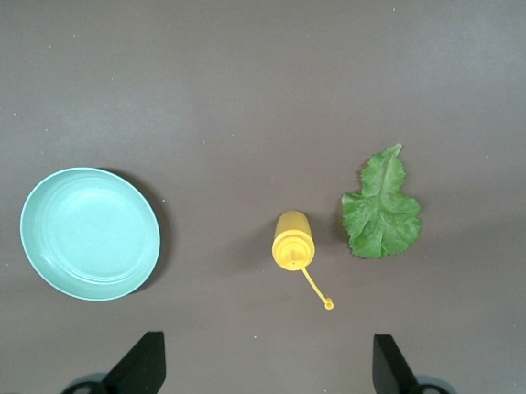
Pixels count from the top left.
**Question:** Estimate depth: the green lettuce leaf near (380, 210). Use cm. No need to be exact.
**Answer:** The camera is 52 centimeters from the green lettuce leaf near (380, 210).

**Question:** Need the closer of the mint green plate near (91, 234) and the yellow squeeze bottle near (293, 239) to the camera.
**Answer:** The closer one is the yellow squeeze bottle.

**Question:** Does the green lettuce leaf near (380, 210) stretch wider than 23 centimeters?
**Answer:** No

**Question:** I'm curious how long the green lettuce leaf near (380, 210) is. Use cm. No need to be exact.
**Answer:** About 14 centimeters.

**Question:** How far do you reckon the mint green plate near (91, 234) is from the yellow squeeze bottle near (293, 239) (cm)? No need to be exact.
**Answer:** Best guess: 33 centimeters.

